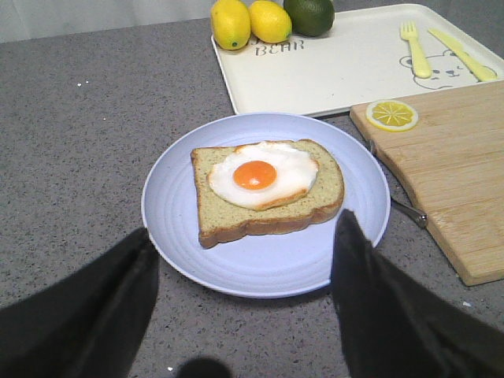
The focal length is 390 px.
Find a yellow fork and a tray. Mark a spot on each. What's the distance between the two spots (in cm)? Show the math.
Yellow fork: pixel (422, 70), depth ≈ 53.4 cm
Tray: pixel (347, 67), depth ≈ 56.4 cm
Offset across the image ≈ 9.6 cm
Depth offset = 56.4 − 53.4 = 3.0 cm
Straight-line distance = √(offset across the image² + depth offset²) = √(9.6² + 3.0²) = 10.1 cm
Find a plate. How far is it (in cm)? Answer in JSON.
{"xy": [289, 264], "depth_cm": 33.3}
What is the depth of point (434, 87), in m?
0.513
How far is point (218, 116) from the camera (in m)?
0.495
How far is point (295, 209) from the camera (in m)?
0.348
